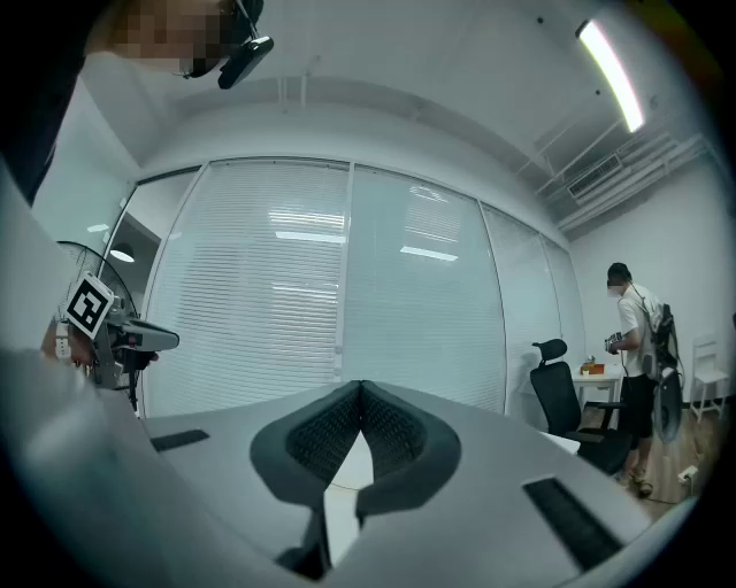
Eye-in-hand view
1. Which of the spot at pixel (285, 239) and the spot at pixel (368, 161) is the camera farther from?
the spot at pixel (368, 161)
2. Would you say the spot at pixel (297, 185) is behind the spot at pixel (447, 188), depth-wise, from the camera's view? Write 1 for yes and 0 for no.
0
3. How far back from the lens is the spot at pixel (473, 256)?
roughly 1.043 m
